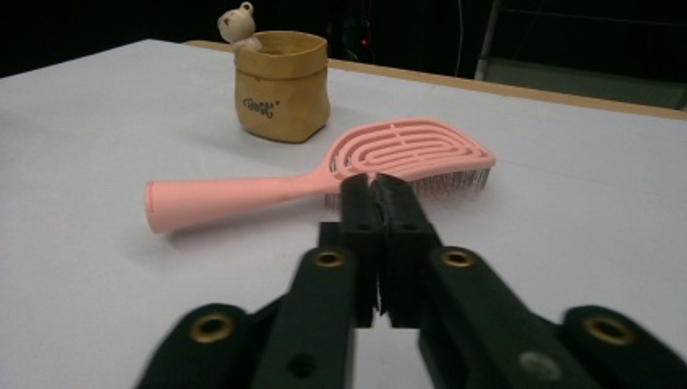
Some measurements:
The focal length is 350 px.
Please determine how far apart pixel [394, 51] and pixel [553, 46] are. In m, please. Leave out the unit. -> 0.714
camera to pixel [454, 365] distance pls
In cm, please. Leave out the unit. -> 6.3
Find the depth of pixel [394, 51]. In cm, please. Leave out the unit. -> 179.4
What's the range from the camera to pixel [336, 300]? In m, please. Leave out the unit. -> 0.060
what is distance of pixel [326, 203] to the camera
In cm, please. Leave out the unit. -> 23.8
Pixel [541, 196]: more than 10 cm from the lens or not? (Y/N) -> Y
